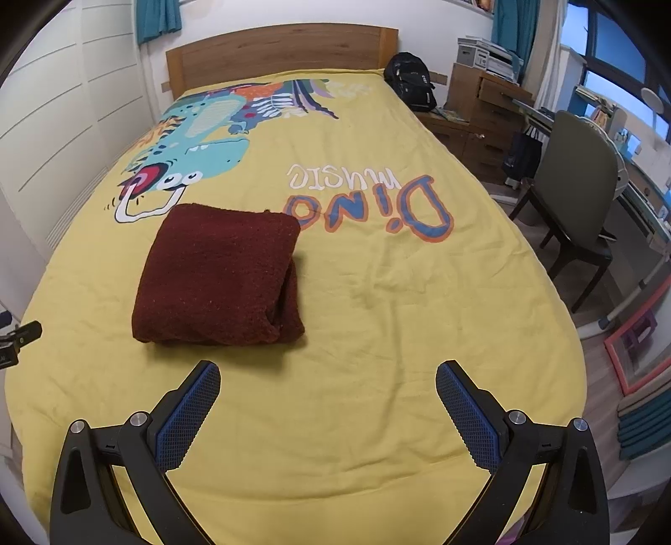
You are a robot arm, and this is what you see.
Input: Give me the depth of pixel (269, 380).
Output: 31.2 centimeters
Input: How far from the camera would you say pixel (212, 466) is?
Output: 24.0 centimeters
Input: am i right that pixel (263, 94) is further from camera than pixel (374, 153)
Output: yes
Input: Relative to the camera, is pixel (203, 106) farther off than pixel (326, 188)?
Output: yes
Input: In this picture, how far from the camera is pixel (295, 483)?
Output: 23.7 centimeters
